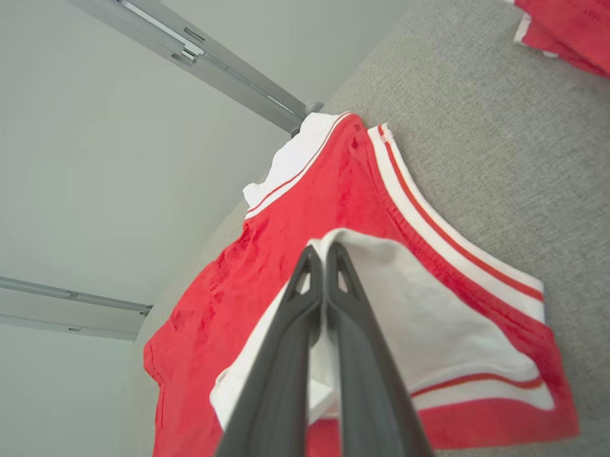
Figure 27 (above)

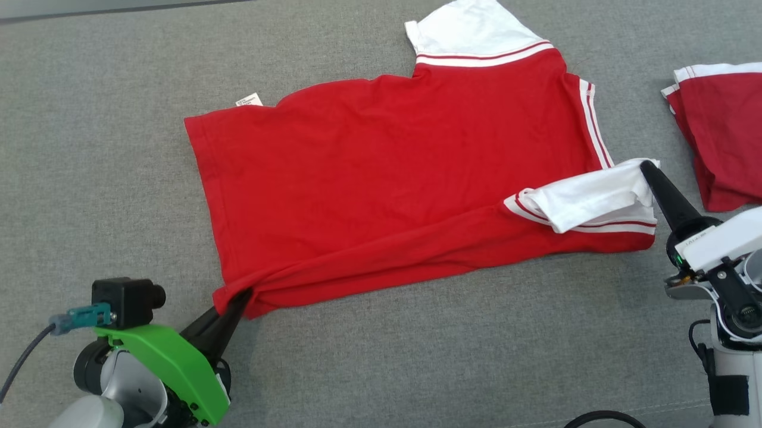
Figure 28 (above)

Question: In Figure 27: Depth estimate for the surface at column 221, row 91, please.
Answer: 0.599 metres

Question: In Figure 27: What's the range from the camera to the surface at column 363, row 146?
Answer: 0.251 metres

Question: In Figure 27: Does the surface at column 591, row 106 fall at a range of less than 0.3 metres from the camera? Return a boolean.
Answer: true

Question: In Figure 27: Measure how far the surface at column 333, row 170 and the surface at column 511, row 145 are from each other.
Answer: 0.135 metres

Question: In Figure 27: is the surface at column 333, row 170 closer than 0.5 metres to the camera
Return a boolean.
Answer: true

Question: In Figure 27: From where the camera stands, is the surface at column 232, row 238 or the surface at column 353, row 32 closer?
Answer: the surface at column 232, row 238

